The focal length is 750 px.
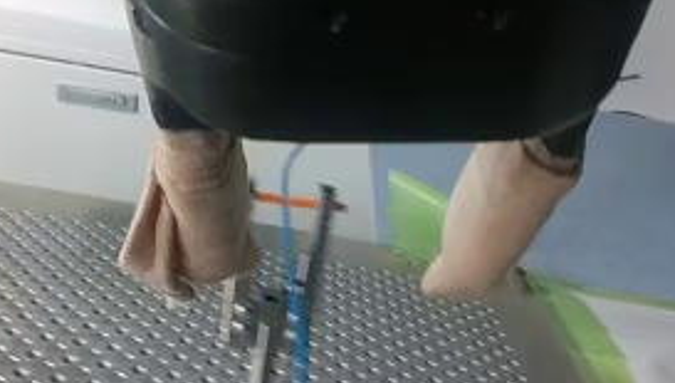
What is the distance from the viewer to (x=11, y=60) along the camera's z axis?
103.3 cm

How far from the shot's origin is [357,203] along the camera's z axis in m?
0.837

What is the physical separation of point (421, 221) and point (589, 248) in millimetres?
182

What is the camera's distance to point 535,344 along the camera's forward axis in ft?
1.823

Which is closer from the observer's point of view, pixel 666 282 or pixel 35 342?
pixel 35 342

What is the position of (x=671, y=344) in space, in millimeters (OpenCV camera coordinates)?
(262, 121, 601)

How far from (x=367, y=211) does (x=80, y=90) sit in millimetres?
485

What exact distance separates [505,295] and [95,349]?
1.121 ft

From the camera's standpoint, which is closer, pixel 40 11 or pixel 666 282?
pixel 666 282

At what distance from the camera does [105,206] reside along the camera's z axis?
0.657 metres

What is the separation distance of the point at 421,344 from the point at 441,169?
1.443 feet

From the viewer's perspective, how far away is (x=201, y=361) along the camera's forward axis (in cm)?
45.1

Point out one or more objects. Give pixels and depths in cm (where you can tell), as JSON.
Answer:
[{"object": "orange-tipped clip", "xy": [320, 226], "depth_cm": 26.3}, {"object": "blue cable", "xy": [300, 324]}]

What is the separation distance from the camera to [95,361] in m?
0.429

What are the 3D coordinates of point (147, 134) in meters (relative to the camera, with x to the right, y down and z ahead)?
(-0.272, -0.081, 1.064)

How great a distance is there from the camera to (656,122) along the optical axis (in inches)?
48.75

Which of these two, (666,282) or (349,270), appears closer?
(349,270)

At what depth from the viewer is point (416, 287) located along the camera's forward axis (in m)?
0.611
